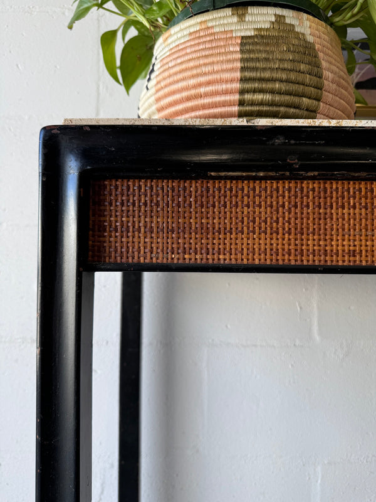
Input: Now find how far the woven basket planter at (248, 68) is from the spot at (266, 132).
A) 169 mm
B) 100 mm
Output: B
Input: How much farther than the woven basket planter at (248, 68) is the green leaf at (136, 59) from the camera?
A) 371 mm
B) 189 mm
C) 729 mm
Output: B
Input: The spot at (187, 320) and the spot at (266, 132): which of them is farther from the lens?
A) the spot at (187, 320)
B) the spot at (266, 132)
Output: A
